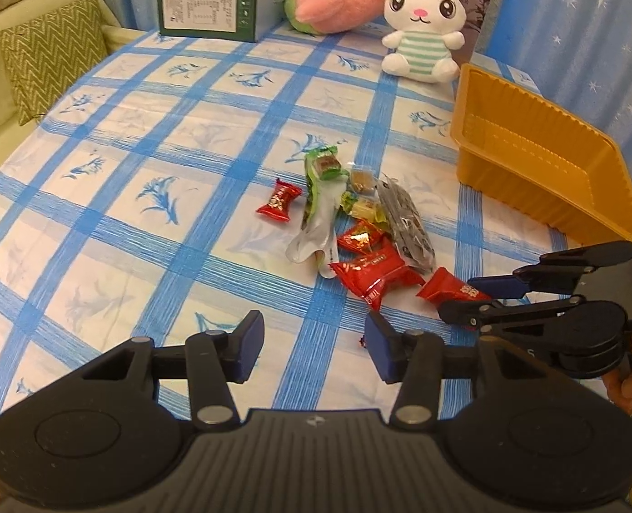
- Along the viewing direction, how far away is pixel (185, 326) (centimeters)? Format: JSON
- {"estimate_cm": 23.9}
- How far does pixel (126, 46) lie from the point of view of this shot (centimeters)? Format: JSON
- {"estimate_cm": 46.9}
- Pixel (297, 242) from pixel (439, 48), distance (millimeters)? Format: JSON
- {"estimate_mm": 371}
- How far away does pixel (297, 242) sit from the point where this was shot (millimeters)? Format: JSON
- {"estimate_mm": 259}
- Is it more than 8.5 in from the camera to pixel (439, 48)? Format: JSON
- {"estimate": true}
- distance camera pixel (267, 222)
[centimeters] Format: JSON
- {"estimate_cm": 29.6}
